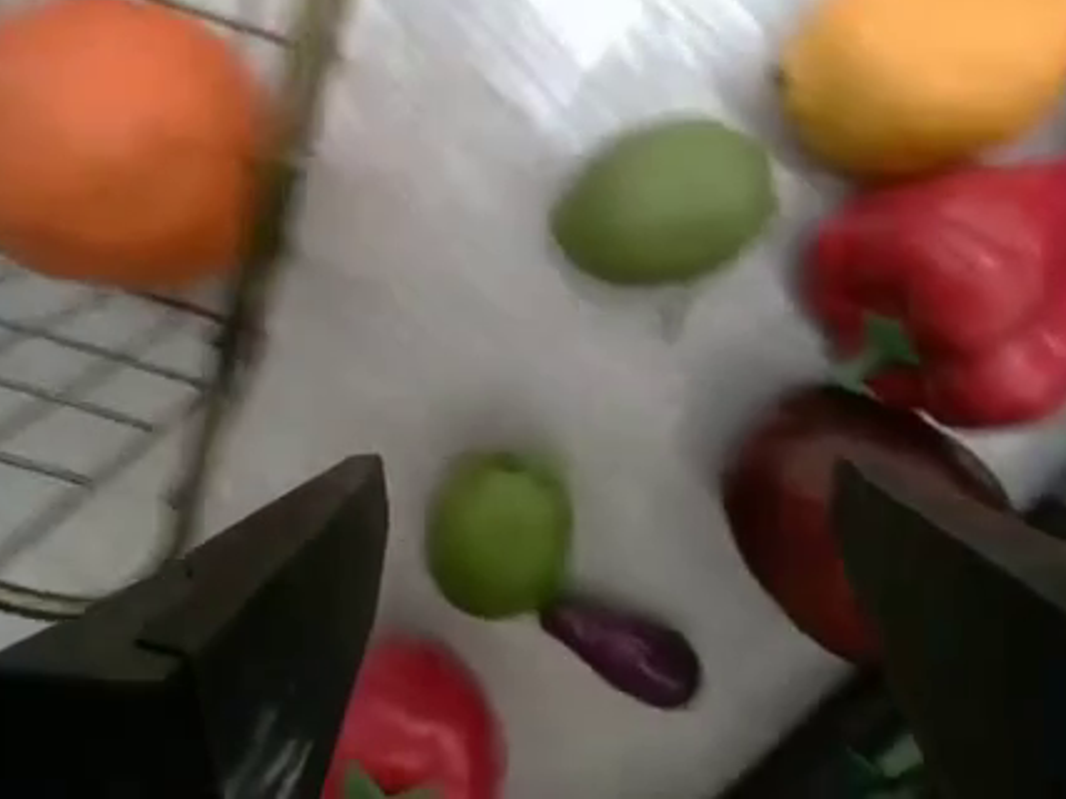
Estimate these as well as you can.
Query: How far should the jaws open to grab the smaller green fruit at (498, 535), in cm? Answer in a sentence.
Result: The physical width of the smaller green fruit at (498, 535) comes out to 4.0 cm.
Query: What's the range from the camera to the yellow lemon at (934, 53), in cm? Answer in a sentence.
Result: The yellow lemon at (934, 53) sits 19.3 cm from the camera.
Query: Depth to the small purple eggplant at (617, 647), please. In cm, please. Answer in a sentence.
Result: The distance between the lens and the small purple eggplant at (617, 647) is 24.9 cm.
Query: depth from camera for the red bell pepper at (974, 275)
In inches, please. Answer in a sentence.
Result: From the viewpoint of this photo, the red bell pepper at (974, 275) is 7.5 in away.
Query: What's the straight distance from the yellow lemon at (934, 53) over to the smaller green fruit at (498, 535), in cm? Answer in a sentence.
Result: A string stretched from the yellow lemon at (934, 53) to the smaller green fruit at (498, 535) would measure 16.3 cm.
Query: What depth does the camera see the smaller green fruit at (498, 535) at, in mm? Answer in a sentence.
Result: In this image, the depth of the smaller green fruit at (498, 535) is roughly 222 mm.
